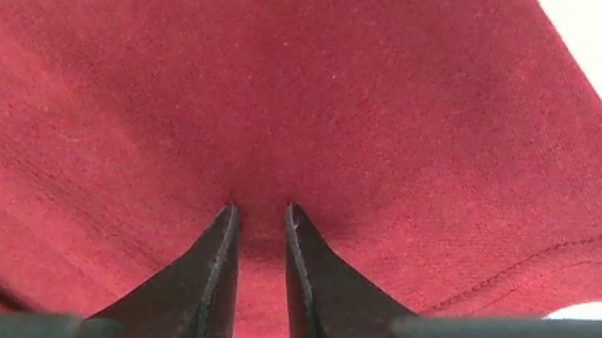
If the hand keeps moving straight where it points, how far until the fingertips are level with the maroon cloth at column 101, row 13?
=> 1.6 cm
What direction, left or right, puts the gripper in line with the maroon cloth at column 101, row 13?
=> left
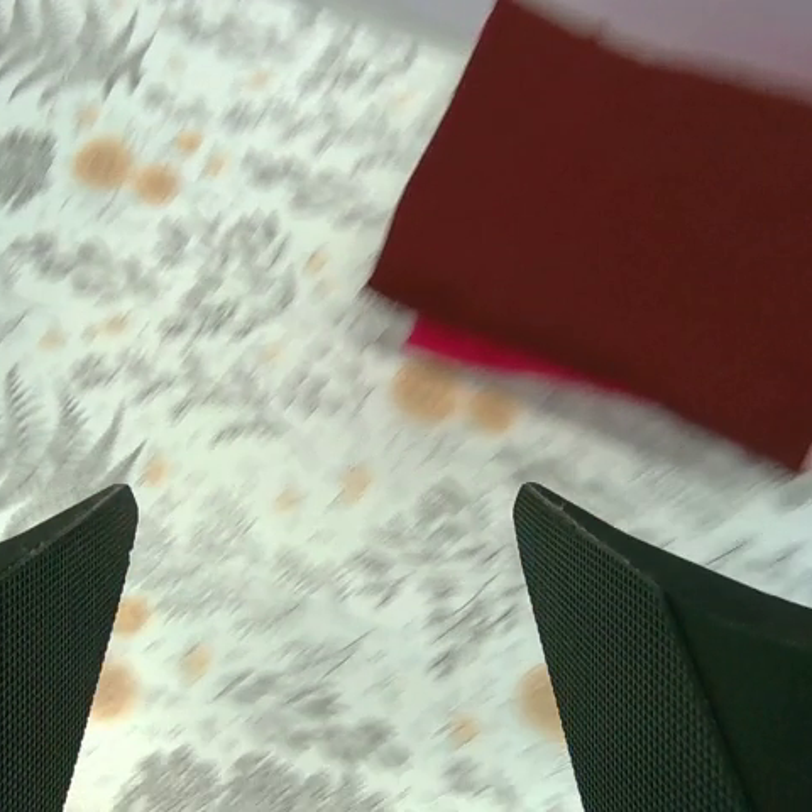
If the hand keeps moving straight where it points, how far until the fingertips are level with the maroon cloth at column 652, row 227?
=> 23.3 cm
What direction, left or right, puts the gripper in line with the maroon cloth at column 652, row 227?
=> right
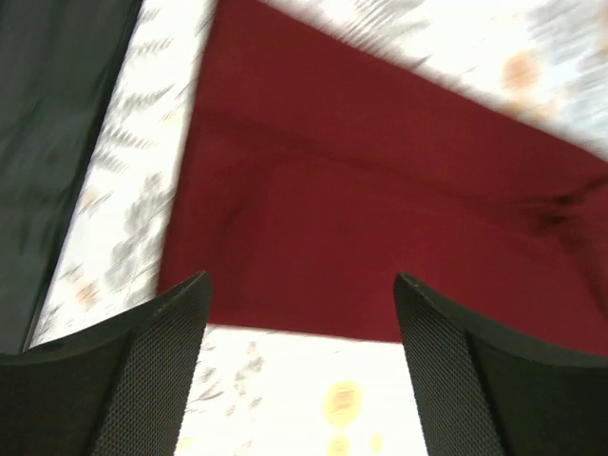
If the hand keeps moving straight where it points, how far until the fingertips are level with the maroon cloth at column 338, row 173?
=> 15.3 cm
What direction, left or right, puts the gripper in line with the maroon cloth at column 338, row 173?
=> right
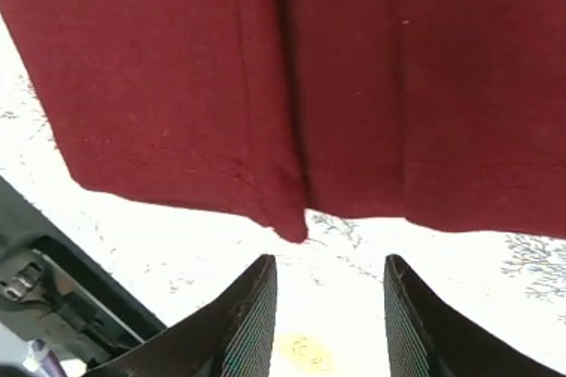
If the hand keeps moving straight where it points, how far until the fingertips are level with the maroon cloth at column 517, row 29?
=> 3.0 cm
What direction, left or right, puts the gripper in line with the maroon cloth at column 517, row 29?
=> right
